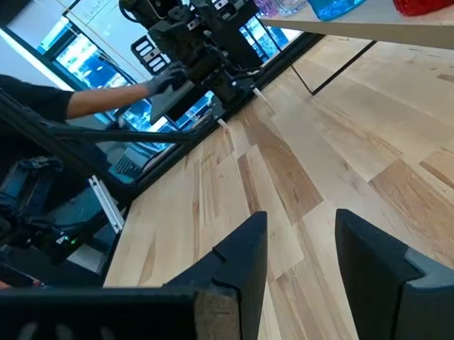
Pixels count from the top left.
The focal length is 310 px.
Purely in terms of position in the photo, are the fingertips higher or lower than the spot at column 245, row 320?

higher

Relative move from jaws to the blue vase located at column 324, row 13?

25 mm right, then 83 mm up, then 143 mm forward

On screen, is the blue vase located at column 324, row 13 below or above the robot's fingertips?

above

